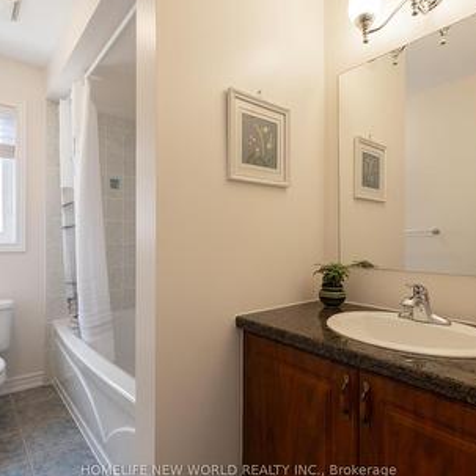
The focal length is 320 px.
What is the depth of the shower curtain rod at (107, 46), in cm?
173.6
